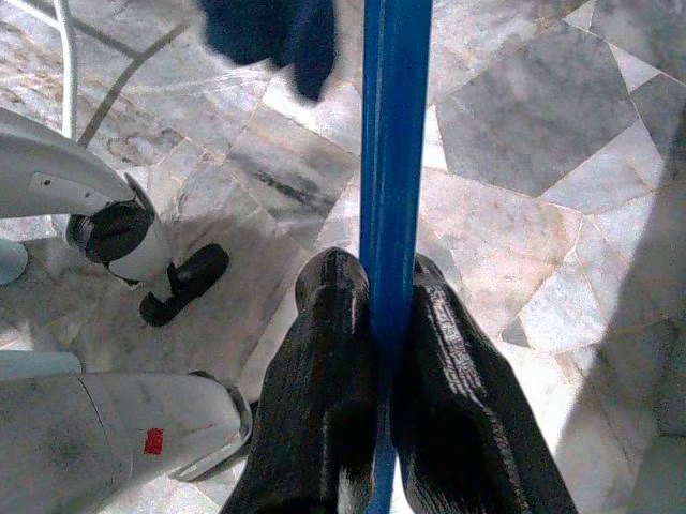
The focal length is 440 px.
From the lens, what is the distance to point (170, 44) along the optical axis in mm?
976

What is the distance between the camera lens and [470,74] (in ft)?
3.149

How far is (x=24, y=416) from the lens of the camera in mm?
214

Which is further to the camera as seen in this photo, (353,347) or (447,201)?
(447,201)

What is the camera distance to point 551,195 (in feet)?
2.862

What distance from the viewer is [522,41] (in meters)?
0.987

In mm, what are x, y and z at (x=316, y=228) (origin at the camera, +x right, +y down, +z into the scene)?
(-55, -47, 838)

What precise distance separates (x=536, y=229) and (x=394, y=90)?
86.5 cm

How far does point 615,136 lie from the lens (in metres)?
0.911

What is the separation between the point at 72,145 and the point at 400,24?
42.3cm

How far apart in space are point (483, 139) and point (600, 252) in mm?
320

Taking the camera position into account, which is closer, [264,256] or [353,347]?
[353,347]

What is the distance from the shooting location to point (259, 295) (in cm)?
79.6

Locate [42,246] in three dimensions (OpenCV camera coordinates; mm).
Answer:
(-584, -12, 829)

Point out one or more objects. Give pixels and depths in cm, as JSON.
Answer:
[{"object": "blue bar", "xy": [392, 160], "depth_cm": 6.8}]

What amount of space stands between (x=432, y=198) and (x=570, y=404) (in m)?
0.446

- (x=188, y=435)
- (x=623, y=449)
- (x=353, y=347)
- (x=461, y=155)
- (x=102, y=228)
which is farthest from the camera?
(x=461, y=155)

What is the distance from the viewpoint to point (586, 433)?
2.427 feet
